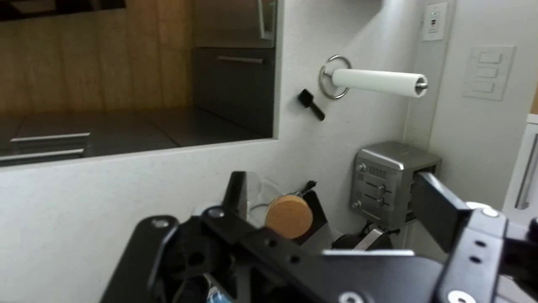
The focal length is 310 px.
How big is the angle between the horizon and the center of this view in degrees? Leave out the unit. 55
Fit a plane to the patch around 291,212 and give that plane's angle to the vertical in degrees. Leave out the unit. 64
